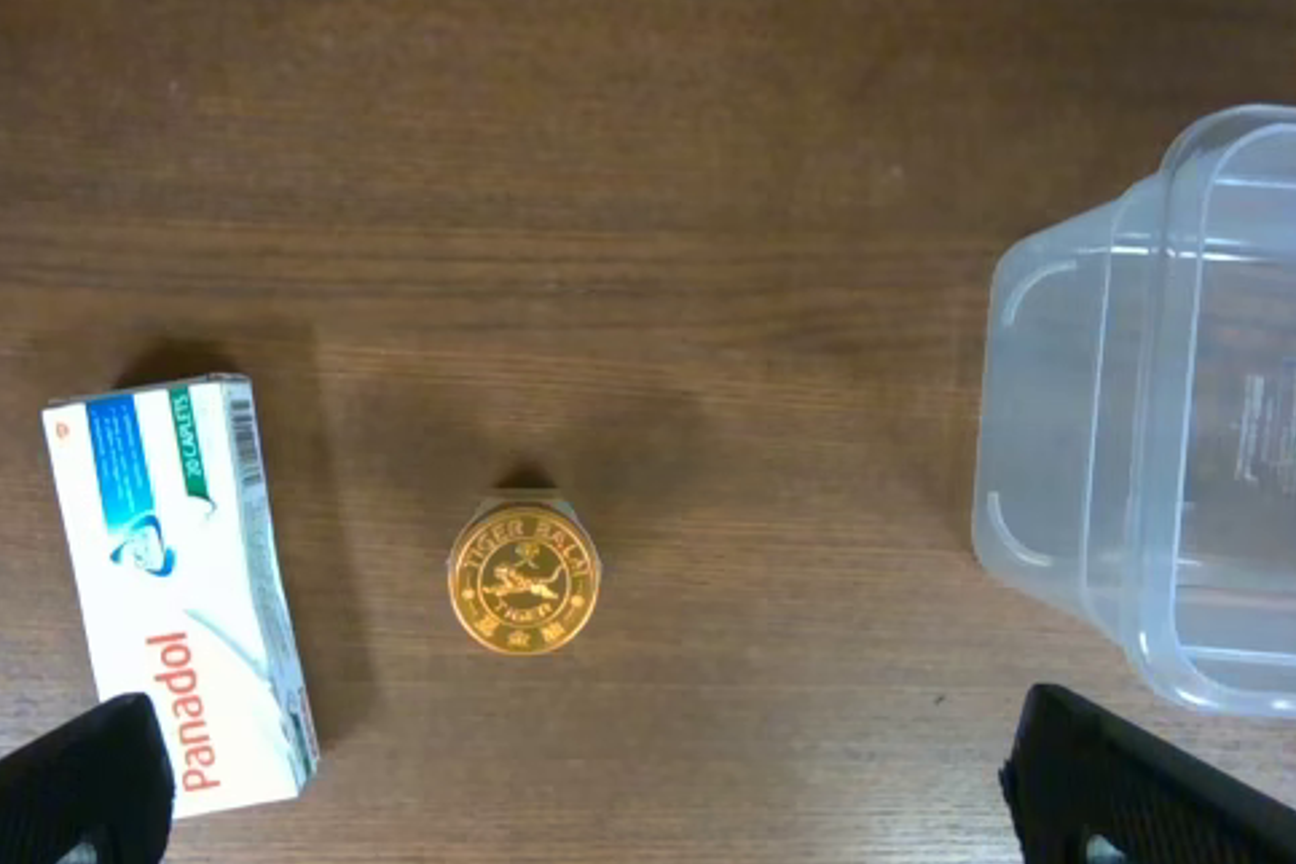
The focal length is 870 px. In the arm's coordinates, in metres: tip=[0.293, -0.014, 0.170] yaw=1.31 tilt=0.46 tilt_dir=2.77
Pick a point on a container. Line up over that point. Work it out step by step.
Container: pixel (1214, 505)
Where the gripper would land: (567, 558)
Offset right in the image ≈ 0.219 m
Offset up in the image ≈ 0.009 m
Image right, in the arm's axes = (cos(yaw), sin(yaw)) = (cos(1.31), sin(1.31)) = (0.258, 0.966)
Image up, in the arm's axes = (-sin(yaw), cos(yaw)) = (-0.966, 0.258)
Move = offset right × image right + offset up × image up = 0.219 × (0.258, 0.966) + 0.009 × (-0.966, 0.258) = (0.048, 0.214) m
Target = tip + move = (0.293, -0.014) + (0.048, 0.214) = (0.341, 0.200) m
Distance to move = √(0.048² + 0.214²) = 0.219 m
Lined up before the move (within 0.02 m)? 0.219 ≥ 0.02, so no
